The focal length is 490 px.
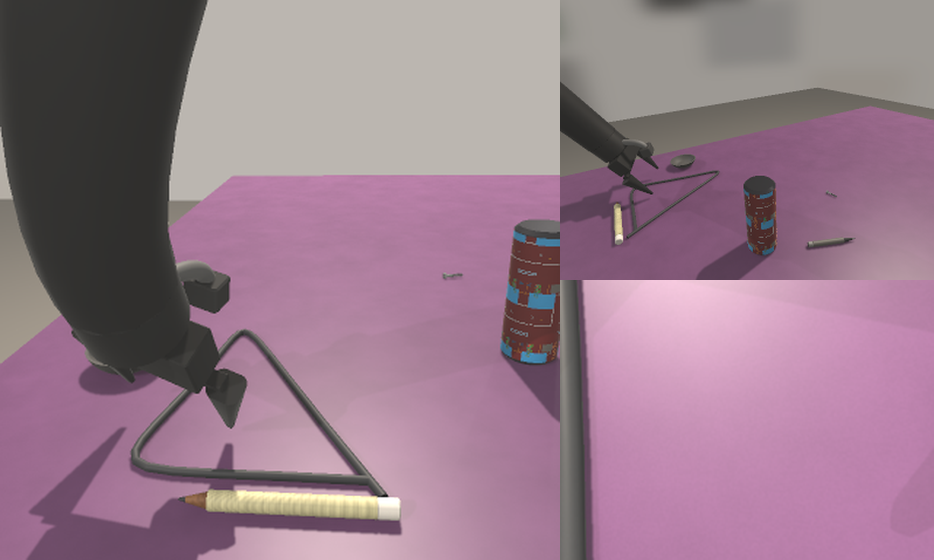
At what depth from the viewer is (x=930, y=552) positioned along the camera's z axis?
4.11 inches

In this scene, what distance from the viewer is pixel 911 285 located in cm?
11.8

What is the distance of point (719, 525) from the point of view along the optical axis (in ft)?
0.35

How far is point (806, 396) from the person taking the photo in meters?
0.11

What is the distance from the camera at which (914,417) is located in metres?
0.11

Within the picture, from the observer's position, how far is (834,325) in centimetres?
11.7
